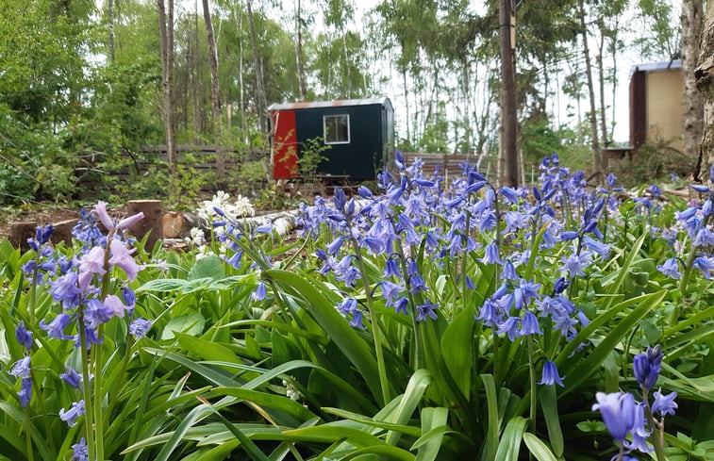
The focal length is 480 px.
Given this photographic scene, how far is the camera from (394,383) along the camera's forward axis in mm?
1435

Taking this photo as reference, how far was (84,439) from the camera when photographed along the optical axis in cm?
111

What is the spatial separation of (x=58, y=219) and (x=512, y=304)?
8392mm

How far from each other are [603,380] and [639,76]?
16305mm

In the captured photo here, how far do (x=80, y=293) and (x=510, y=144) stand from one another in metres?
5.25

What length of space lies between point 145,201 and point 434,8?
28.2m

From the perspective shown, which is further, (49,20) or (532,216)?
(49,20)

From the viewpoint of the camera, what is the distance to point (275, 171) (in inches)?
581

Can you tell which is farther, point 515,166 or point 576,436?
point 515,166

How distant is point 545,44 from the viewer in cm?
1698

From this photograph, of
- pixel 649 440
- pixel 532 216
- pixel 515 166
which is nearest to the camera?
pixel 649 440

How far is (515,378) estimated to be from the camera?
4.62 feet

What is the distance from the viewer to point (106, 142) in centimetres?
1132

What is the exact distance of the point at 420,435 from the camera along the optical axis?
1.13 m

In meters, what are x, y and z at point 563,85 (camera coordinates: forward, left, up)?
(24.88, -10.72, 7.53)

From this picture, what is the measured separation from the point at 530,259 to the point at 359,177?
1411 cm

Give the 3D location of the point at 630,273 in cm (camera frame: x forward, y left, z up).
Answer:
(171, -97, -15)

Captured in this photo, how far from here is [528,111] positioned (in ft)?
67.6

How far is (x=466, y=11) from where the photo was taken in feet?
98.6

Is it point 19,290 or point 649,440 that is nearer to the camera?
point 649,440

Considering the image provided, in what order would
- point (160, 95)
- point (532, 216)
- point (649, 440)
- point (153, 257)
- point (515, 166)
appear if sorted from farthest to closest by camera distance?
1. point (160, 95)
2. point (515, 166)
3. point (153, 257)
4. point (532, 216)
5. point (649, 440)

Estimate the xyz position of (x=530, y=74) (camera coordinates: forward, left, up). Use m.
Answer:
(13.99, -5.06, 4.54)

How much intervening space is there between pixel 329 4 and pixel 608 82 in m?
19.3
